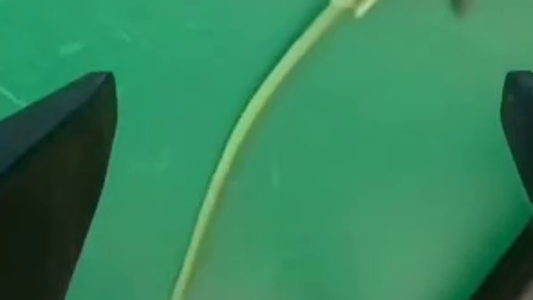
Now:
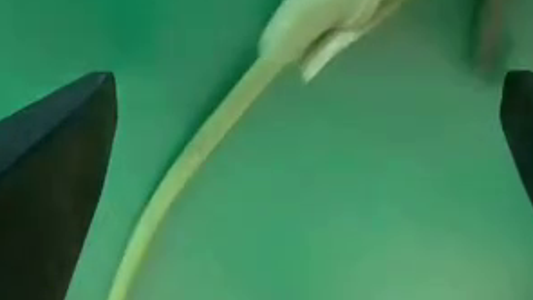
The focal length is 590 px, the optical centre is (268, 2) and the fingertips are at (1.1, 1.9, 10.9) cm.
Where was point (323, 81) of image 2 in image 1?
[368, 17]
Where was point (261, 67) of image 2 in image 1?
[329, 11]
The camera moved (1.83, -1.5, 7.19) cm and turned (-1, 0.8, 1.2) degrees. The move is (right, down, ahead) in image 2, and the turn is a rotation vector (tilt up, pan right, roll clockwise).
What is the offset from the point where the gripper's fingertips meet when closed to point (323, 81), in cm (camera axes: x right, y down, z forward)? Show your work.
Same point in image 1: (368, 17)
Lens distortion: small
With the camera's turn undone = (368, 17) rotated by (1, -0.8, -1.2) degrees = (360, 5)
Disparity in y = 5 - 81 = -76 px
Pixels from centre = 5 - 2 = 3 px
Depth = (focal length * move down - pixels from centre * move ahead) / disparity = (590 * (-1.5) - 3 * 7.19) / (-76) = (-885 - 21.57) / (-76) = -906.57 / (-76) = 11.9 cm
Right of the camera = (x - centre x) * depth / focal length = (323 - 268) * 11.9 / 590 = 1.1 cm
Down from the camera = (y - centre y) * depth / focal length = (81 - 2) * 11.9 / 590 = 1.6 cm
Offset = (right, down, depth) - fingertips = (1.1, 1.6, 11.9) - (1.1, 1.9, 10.9) = (0.0, -0.3, 1.0) cm
Between the fingers? maybe
